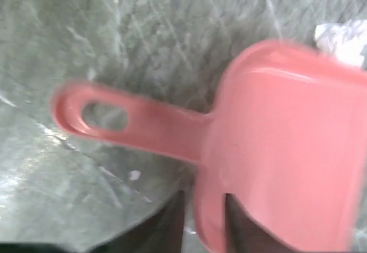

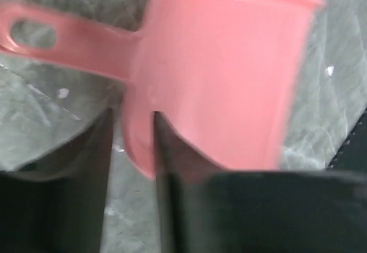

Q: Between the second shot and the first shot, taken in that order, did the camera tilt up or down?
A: up
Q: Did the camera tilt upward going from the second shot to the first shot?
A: yes
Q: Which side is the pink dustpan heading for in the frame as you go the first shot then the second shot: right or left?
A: left
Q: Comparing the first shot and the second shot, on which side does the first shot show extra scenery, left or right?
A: left
